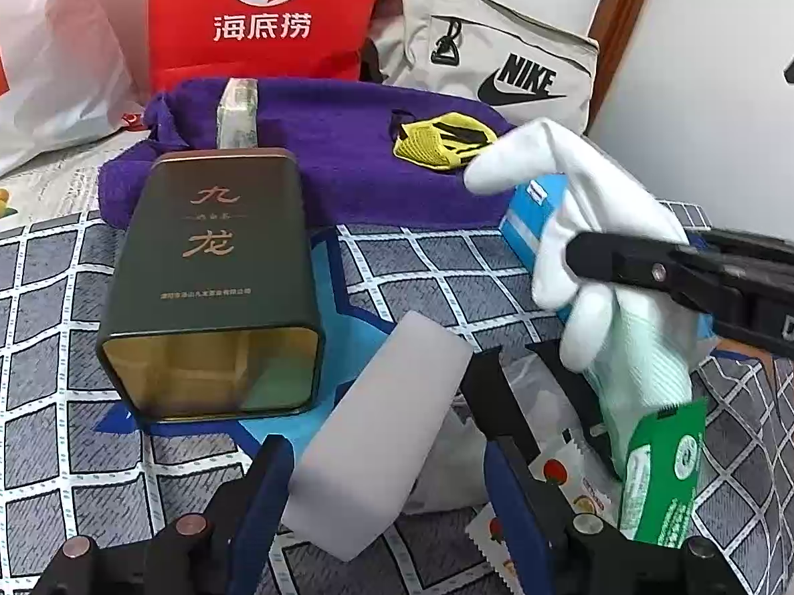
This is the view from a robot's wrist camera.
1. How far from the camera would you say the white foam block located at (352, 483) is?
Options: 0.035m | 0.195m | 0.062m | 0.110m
0.110m
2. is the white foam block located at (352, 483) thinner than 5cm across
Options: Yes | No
Yes
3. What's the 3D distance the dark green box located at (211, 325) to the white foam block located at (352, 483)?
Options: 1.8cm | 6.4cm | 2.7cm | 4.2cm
6.4cm
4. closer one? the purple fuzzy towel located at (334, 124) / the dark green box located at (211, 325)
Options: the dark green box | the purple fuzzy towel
the dark green box
